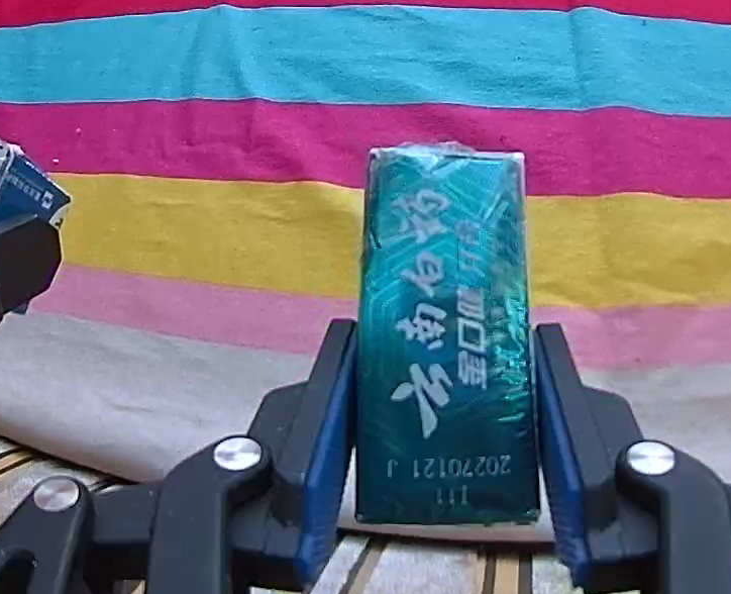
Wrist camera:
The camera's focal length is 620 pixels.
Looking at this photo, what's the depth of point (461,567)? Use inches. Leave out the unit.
6.1
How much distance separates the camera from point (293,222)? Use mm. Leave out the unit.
232
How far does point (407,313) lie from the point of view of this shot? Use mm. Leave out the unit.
105
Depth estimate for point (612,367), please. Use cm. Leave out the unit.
19.2
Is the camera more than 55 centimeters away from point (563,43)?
no
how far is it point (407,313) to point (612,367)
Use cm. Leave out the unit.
11.5
